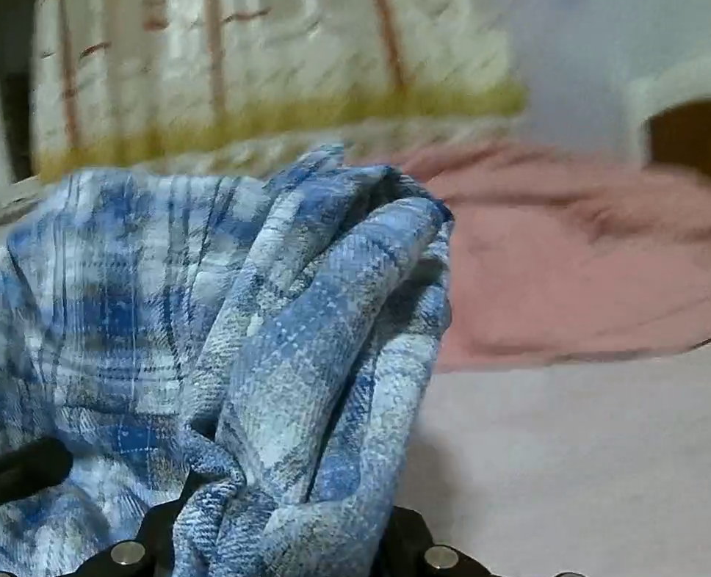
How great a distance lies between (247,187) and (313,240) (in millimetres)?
51

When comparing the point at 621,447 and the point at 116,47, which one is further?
the point at 116,47

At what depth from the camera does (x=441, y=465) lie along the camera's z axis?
38.1cm

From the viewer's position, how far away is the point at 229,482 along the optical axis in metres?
0.084

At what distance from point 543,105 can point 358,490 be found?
1362 mm

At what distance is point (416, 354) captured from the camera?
4.10 inches

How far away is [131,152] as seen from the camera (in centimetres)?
103.6

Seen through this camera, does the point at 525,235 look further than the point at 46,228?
Yes

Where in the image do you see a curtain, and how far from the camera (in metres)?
(256,27), 1.002 metres

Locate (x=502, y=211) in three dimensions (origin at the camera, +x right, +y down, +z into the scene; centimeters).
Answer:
(21.9, -11.7, 63.8)

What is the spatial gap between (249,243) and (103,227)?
0.057m

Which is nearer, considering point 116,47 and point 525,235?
point 525,235

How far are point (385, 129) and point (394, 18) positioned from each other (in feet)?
1.047

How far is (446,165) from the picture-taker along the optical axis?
76.3cm

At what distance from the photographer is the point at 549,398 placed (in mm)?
457

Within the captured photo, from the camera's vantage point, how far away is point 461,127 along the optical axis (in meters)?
1.096

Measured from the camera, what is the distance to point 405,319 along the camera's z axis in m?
0.113

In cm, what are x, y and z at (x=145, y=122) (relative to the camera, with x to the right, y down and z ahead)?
(-54.1, -46.9, 106.9)
